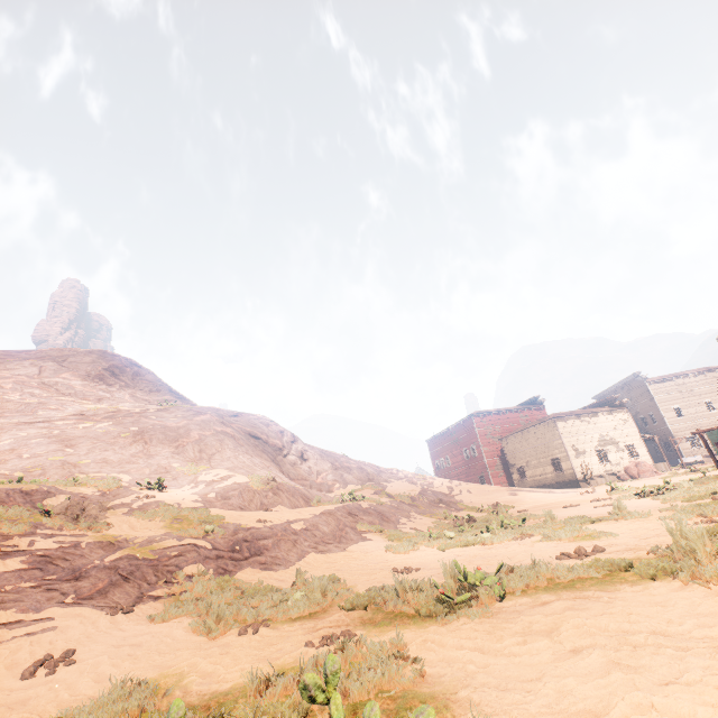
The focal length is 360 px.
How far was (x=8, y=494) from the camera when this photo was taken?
31.7 feet

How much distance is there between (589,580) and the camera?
459 centimetres

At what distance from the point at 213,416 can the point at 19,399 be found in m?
10.8

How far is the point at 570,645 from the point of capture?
2939 millimetres

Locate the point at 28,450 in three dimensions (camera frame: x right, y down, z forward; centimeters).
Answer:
(-1353, 374, 1470)

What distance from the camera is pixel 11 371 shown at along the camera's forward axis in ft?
87.0

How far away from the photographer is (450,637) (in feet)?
11.5

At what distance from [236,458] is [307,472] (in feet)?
28.6

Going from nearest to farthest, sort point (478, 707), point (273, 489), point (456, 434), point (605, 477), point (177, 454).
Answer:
point (478, 707)
point (273, 489)
point (177, 454)
point (605, 477)
point (456, 434)

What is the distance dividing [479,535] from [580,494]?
1865 centimetres

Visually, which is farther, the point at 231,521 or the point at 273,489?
the point at 273,489

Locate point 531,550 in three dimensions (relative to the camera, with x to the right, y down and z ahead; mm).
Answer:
(3579, 3975, 7461)

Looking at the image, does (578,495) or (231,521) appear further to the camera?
(578,495)

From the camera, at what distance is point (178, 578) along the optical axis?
742 centimetres

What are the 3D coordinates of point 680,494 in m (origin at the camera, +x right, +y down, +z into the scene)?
(10.81, 4.55, 12.07)

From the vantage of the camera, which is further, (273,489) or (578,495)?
(578,495)

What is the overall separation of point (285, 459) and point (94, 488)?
14530 millimetres

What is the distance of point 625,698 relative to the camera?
6.92 ft

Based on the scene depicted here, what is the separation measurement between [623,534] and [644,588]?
4112mm

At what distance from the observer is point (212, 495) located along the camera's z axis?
42.8 feet

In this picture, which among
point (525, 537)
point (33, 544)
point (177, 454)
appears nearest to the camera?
point (33, 544)

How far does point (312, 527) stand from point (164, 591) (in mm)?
5067

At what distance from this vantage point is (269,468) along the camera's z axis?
20312 millimetres
